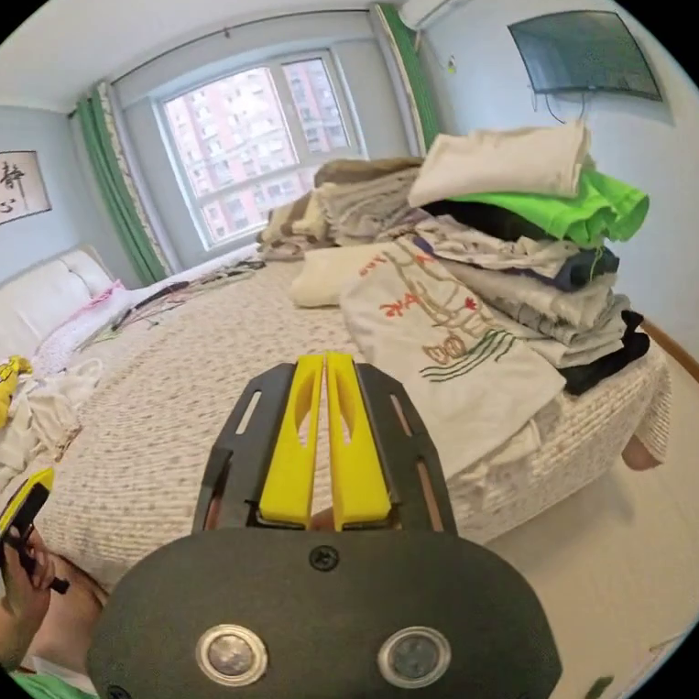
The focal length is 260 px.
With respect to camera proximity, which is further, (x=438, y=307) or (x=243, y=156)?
(x=243, y=156)

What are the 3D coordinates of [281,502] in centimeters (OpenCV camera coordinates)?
(-1.7, 4.0, 5.8)

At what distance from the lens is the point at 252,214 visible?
2718 mm

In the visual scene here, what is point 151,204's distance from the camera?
210.7 cm

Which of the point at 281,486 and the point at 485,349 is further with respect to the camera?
the point at 485,349

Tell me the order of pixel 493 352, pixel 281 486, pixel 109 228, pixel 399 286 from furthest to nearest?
pixel 109 228 → pixel 399 286 → pixel 493 352 → pixel 281 486

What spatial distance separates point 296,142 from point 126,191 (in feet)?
6.428

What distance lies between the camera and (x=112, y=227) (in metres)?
1.959

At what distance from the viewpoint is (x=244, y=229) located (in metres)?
2.777

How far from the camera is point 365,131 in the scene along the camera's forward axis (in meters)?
2.395

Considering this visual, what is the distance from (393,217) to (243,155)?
2612 mm

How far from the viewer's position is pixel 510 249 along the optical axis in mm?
351

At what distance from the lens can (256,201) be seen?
2.647 metres

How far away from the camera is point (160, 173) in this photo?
2.010m

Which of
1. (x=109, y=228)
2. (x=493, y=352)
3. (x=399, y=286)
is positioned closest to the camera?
(x=493, y=352)

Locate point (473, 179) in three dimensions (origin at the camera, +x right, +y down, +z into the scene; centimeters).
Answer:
(23.2, -31.2, 39.0)

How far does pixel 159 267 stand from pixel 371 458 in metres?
3.380

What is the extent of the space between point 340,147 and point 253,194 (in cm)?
118.6

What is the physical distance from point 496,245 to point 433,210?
23.5 cm

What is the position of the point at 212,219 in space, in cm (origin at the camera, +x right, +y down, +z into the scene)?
(-159.0, -157.2, 259.9)

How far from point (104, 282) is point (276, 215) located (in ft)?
5.939

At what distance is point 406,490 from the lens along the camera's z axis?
64 millimetres
